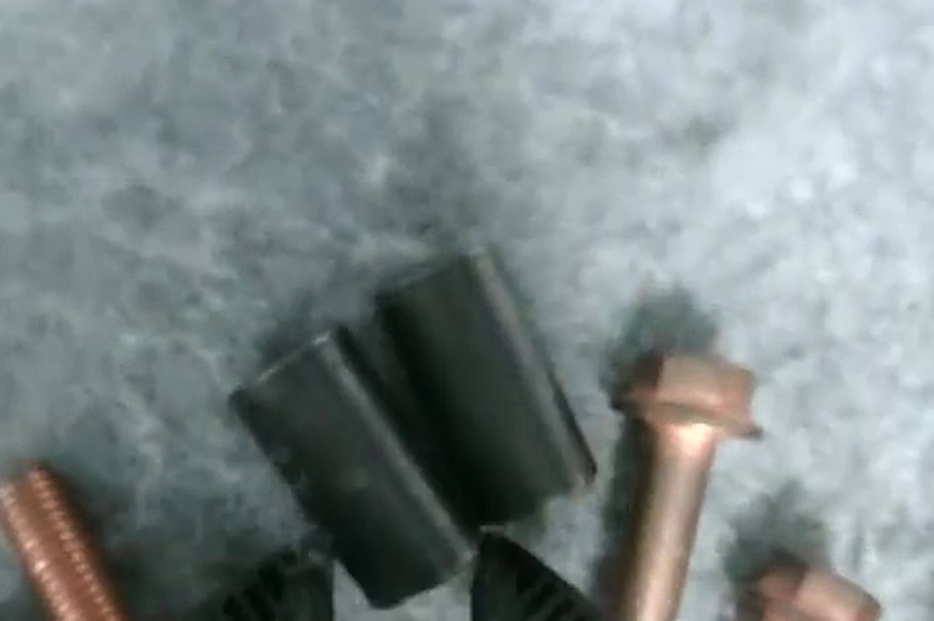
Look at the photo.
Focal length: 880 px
1. gripper aperture needed for the black sleeve at pixel (342, 465), in centimeters? Digits only.
1.6
2. Guess the length of the black sleeve at pixel (342, 465). In centimeters, please. Digits only.
3.3
